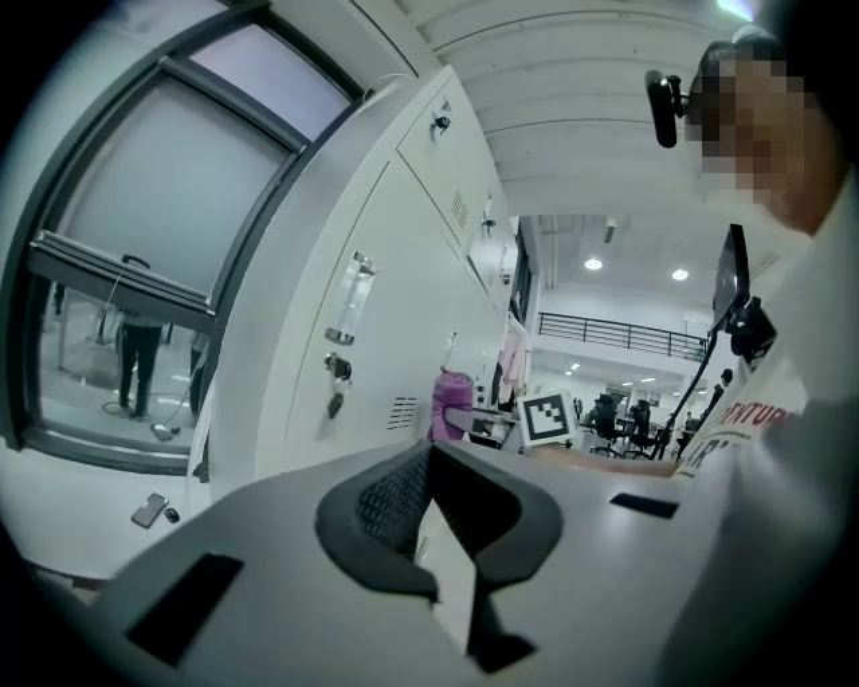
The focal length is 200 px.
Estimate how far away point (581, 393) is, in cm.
598.7
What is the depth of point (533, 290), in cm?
594.3
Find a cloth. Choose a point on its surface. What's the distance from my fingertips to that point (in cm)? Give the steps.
Where the fingertips would meet: at (444, 435), depth ≈ 11.0 cm
Cloth: at (454, 387), depth ≈ 30.4 cm
Ahead = object depth − fingertip depth = 30.4 − 11.0 = 19.4 cm
Right of the fingertips ≈ 2.9 cm
Down from the fingertips ≈ 1.5 cm
Total distance = √(ahead² + right² + down²) = √(19.4² + 2.9² + 1.5²) = 19.7 cm
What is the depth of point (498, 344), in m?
0.916
